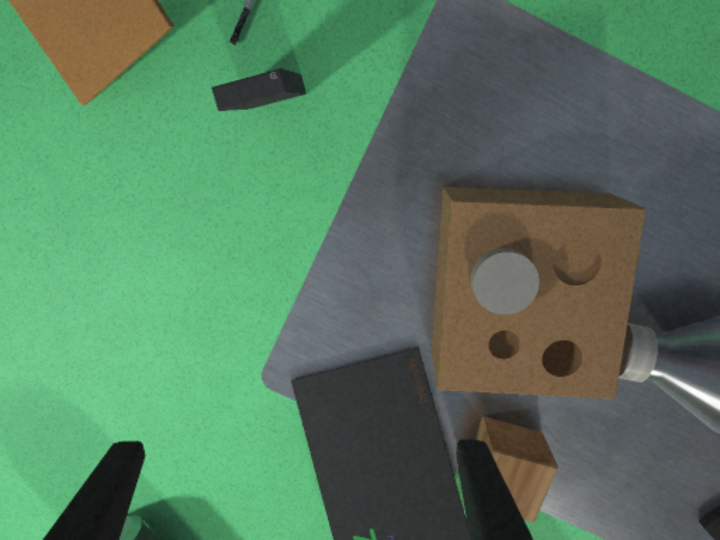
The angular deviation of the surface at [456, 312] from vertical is 90 deg.
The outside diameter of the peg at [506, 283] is 1.3 inches.
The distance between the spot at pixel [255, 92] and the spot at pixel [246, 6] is 3.0 inches.
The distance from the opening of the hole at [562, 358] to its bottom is 0.6 inches.
